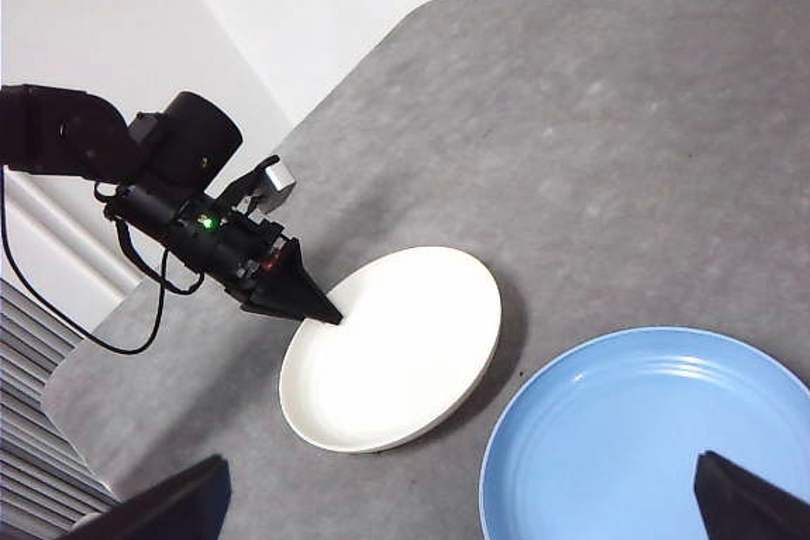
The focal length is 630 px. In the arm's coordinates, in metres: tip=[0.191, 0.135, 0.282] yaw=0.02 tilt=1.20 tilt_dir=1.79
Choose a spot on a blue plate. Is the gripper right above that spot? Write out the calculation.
Blue plate: pixel (662, 484)
Where the gripper would land: below the image
Error right in the image ≈ 0.010 m
Error up in the image ≈ 0.128 m
Image right, in the arm's axes = (cos(yaw), sin(yaw)) = (cos(0.02), sin(0.02)) = (1.000, 0.020)
Image up, in the arm's axes = (-sin(yaw), cos(yaw)) = (-0.020, 1.000)
Move = error right × image right + error up × image up = 0.010 × (1.000, 0.020) + 0.128 × (-0.020, 1.000) = (0.007, 0.128) m
New position = tip + move = (0.191, 0.135) + (0.007, 0.128) = (0.198, 0.263) m
Distance to move = √(0.007² + 0.128²) = 0.128 m
Lined up (within 0.02 m)? 0.128 ≥ 0.02, so no
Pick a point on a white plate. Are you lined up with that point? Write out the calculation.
White plate: pixel (402, 344)
Where the gripper would land: below the image
Error right in the image ≈ -0.165 m
Error up in the image ≈ 0.286 m
Image right, in the arm's axes = (cos(yaw), sin(yaw)) = (cos(0.02), sin(0.02)) = (1.000, 0.020)
Image up, in the arm's axes = (-sin(yaw), cos(yaw)) = (-0.020, 1.000)
Move = error right × image right + error up × image up = -0.165 × (1.000, 0.020) + 0.286 × (-0.020, 1.000) = (-0.171, 0.283) m
New position = tip + move = (0.191, 0.135) + (-0.171, 0.283) = (0.020, 0.418) m
Distance to move = √((-0.171)² + 0.283²) = 0.331 m
Lined up (within 0.02 m)? 0.331 ≥ 0.02, so no
